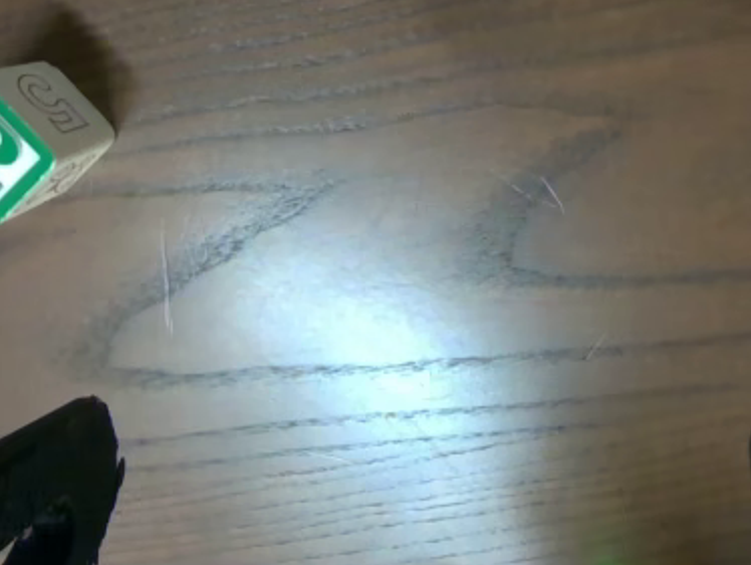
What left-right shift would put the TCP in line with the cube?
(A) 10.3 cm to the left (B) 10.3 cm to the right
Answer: A
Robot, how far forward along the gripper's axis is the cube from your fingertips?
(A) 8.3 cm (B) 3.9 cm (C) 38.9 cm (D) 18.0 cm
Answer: A
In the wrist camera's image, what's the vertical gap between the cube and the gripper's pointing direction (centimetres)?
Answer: 1.9 cm up
